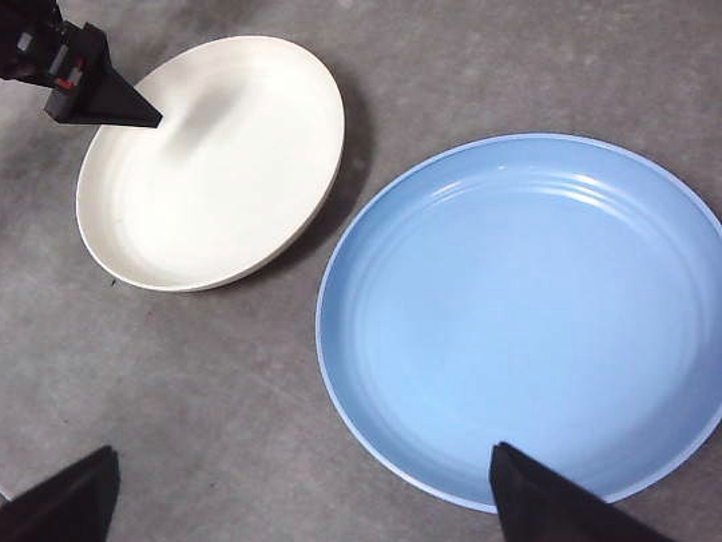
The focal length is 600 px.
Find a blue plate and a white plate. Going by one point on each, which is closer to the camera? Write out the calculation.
Blue plate: at (522, 295), depth ≈ 32.0 cm
White plate: at (191, 201), depth ≈ 42.6 cm
Compare the depths: 32.0 < 42.6
Closer: blue plate
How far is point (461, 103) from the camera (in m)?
0.384
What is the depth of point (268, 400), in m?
0.351
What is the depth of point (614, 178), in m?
0.314
